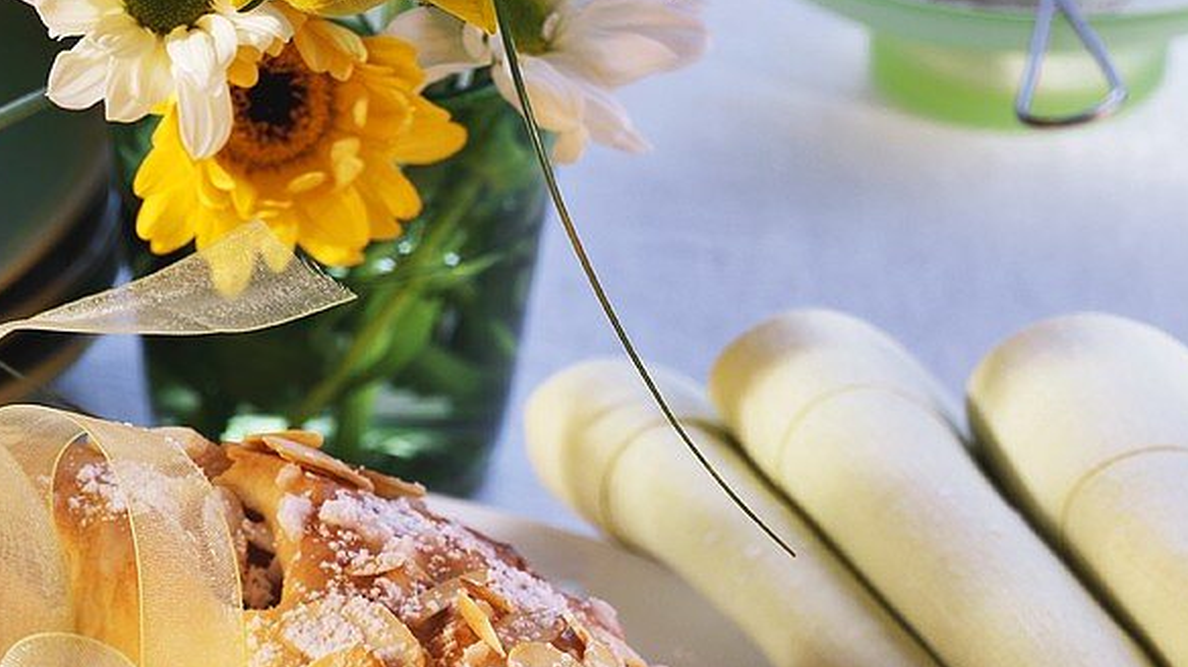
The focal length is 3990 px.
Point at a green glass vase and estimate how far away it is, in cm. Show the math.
Location: (393, 330)
Edge pixels: (206, 432), (542, 218)
Apparent size = √((542 − 206)² + (432 − 218)²) = 398 px
Actual size ≈ 7.2 cm
Distance from the camera = focal length × actual size / apparent size = 3990 × 7.2 / 398 = 72.2 cm
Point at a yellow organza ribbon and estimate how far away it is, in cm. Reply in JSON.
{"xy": [41, 641], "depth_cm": 57.4}
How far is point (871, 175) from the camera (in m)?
0.87
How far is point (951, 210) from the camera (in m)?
0.86
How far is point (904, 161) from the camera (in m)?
0.88
